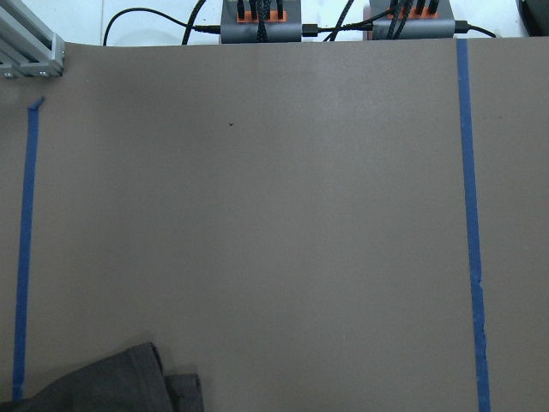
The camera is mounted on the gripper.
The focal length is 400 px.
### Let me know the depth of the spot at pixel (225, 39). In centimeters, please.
Roughly 45.7 cm.

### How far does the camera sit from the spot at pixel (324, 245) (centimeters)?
The spot at pixel (324, 245) sits about 35.5 cm away.

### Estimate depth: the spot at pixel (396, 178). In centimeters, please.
Roughly 36.2 cm from the viewpoint.

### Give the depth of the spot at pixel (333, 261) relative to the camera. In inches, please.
It's roughly 13.9 in from the lens.

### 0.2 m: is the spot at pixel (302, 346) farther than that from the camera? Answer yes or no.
yes

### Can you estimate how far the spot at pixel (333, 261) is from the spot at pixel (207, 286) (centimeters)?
I get 11.4 cm.

